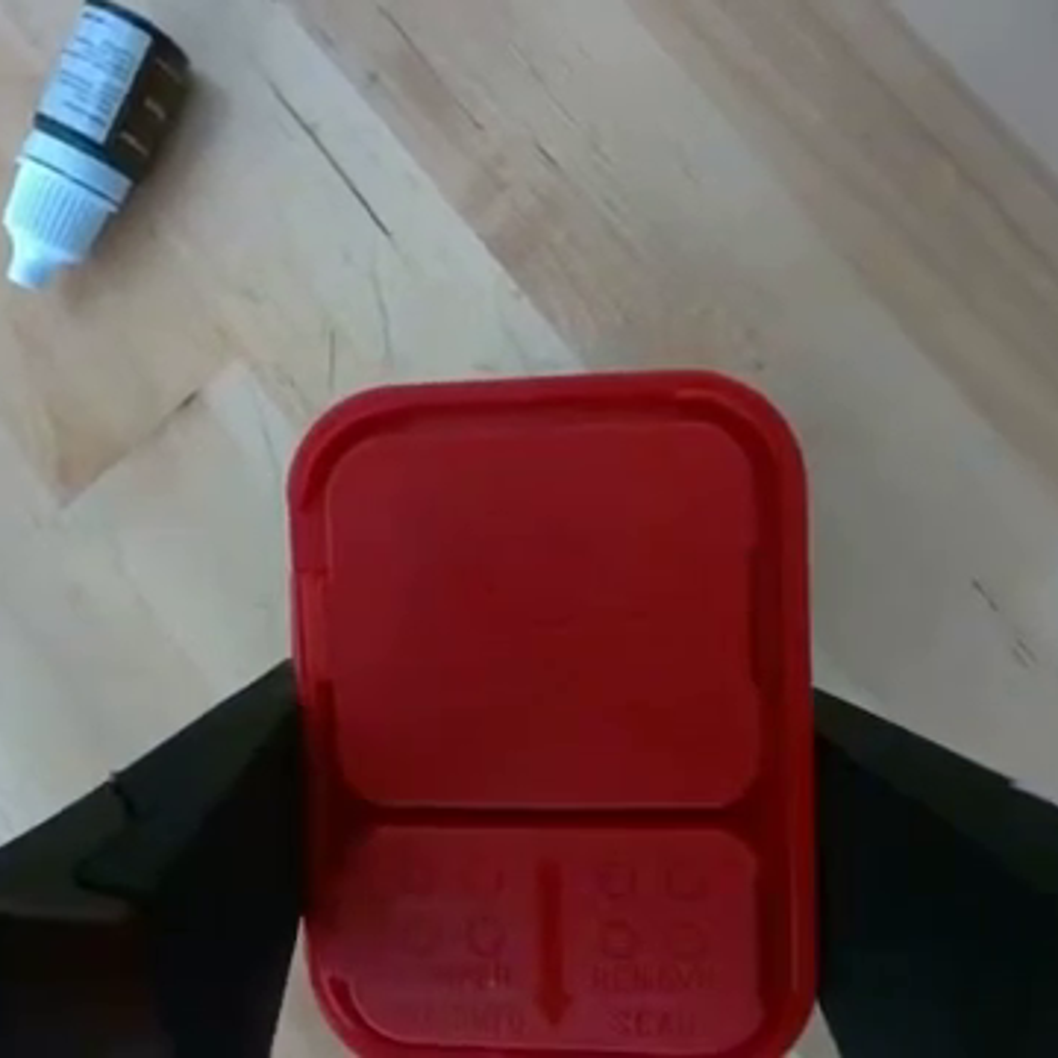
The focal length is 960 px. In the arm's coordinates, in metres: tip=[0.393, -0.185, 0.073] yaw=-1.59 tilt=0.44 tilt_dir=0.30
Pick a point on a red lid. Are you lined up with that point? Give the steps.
Red lid: at (548, 636)
Where the gripper would land: (534, 704)
Offset right in the picture ≈ 0.003 m
Offset up in the picture ≈ 0.008 m
Picture right, in the arm's axes = (cos(yaw), sin(yaw)) = (cos(-1.59), sin(-1.59)) = (-0.019, -1.000)
Picture up, in the arm's axes = (-sin(yaw), cos(yaw)) = (1.000, -0.019)
Move = offset right · picture right + offset up · picture up = 0.003 · (-0.019, -1.000) + 0.008 · (1.000, -0.019) = (0.008, -0.003) m
Target = tip + move = (0.393, -0.185) + (0.008, -0.003) = (0.401, -0.188) m
Distance to move = √(0.008² + (-0.003)²) = 0.009 m
Lined up (within 0.02 m)? 0.009 < 0.02, so yes
